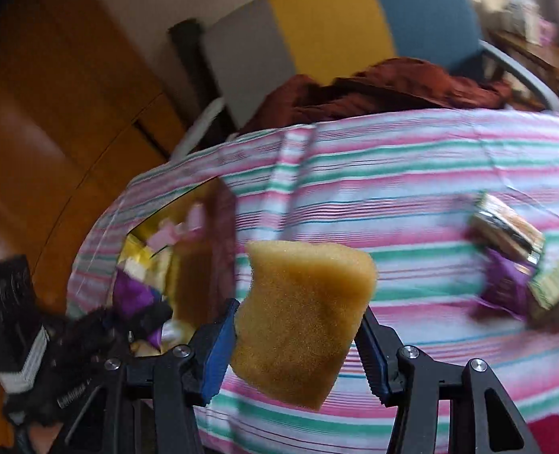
From the look of it, the yellow sponge at (304, 314) is 0.088 metres from the camera.
The camera is separated from the box at (200, 255) by 0.381 metres.
The purple packet at (503, 291) lies at roughly 0.147 metres from the camera.
Of point (437, 67) and point (155, 161), the lower depth value goes to point (437, 67).
The offset in depth of point (242, 273) relative to point (472, 331) is 0.156 metres.
